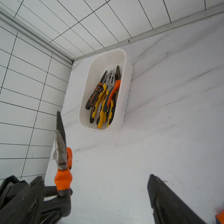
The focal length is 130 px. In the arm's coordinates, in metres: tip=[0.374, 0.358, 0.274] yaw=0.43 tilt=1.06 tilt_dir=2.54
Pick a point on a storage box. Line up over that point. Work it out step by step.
Storage box: at (126, 63)
Going straight down, the gripper lands at: (177, 173)
Error right in the picture ~ -0.059 m
Error up in the picture ~ 0.266 m
Picture right, in the arm's axes = (cos(yaw), sin(yaw)) = (cos(0.43), sin(0.43)) = (0.909, 0.417)
Picture up, in the arm's axes = (-sin(yaw), cos(yaw)) = (-0.417, 0.909)
Move = error right * picture right + error up * picture up = -0.059 * (0.909, 0.417) + 0.266 * (-0.417, 0.909) = (-0.165, 0.217) m
Target = tip + move = (0.374, 0.358) + (-0.165, 0.217) = (0.209, 0.575) m
Distance to move = sqrt((-0.165)**2 + 0.217**2) = 0.273 m
Already lined up (within 0.02 m)? 0.273 >= 0.02, so no
